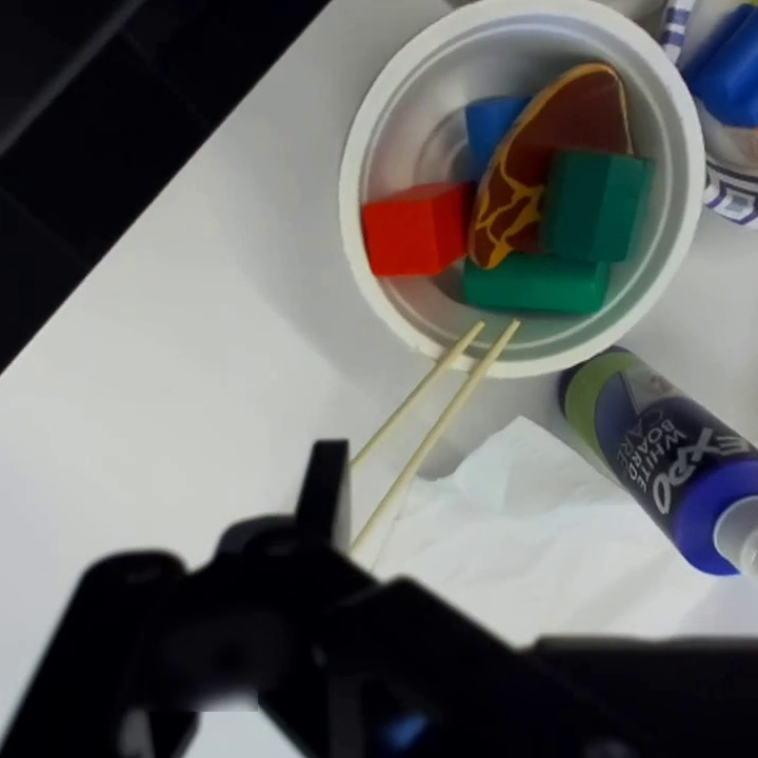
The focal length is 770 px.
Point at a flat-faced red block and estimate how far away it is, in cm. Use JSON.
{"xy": [417, 222], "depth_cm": 30.5}
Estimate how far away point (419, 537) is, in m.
0.435
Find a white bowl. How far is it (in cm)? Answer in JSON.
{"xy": [501, 45], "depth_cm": 33.0}
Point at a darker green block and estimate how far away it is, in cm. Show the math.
Location: (599, 182)
Edge pixels: (588, 260), (603, 153)
Size in the image = √((603 - 588)² + (260 - 153)²) = 108 px
Real size ≈ 4.0 cm
Depth = focal length · real size / size in the image = 770 · 4.0 / 108 = 28.5 cm
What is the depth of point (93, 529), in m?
0.409
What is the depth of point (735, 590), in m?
0.485
